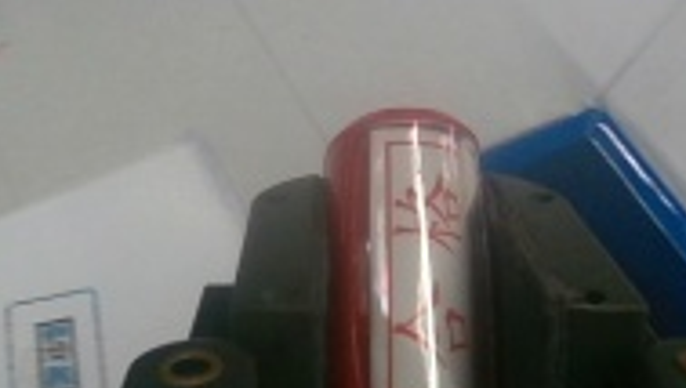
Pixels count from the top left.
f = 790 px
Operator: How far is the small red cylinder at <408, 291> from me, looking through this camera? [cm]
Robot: About 9.0 cm.
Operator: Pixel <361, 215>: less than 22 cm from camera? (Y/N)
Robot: Y
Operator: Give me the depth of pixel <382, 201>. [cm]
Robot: 9.5 cm from the camera.
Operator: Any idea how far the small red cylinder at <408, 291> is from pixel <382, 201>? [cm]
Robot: The distance is about 1.2 cm.
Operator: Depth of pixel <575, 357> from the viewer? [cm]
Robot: I'd say 7.3 cm.
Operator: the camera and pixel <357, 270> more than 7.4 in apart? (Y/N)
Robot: N
